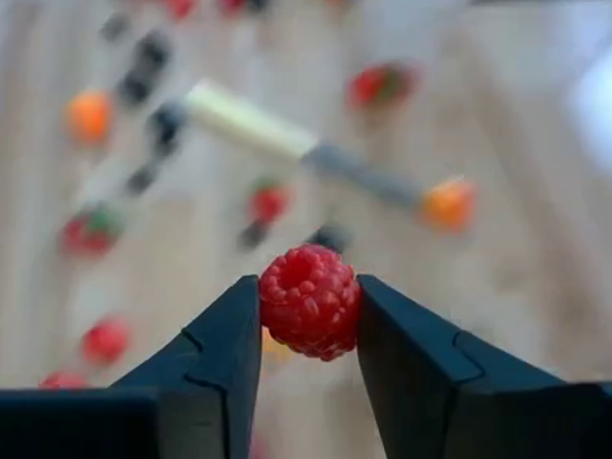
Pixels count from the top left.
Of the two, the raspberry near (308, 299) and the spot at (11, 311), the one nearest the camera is the raspberry near (308, 299).
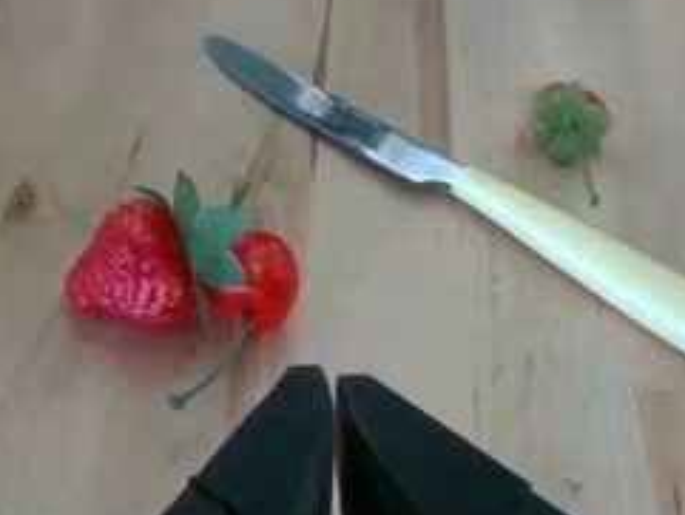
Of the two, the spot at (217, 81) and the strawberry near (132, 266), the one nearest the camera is the strawberry near (132, 266).
